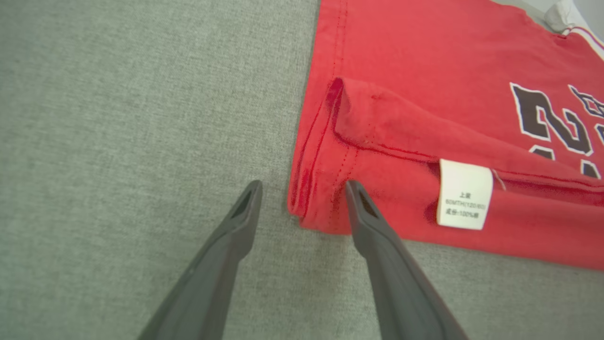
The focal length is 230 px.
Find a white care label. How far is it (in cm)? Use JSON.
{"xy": [466, 178], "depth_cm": 10.1}
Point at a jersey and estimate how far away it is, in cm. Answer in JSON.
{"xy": [445, 80], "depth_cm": 13.8}
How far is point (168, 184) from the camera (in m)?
0.089
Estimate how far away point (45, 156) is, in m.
0.082
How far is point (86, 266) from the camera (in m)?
0.077
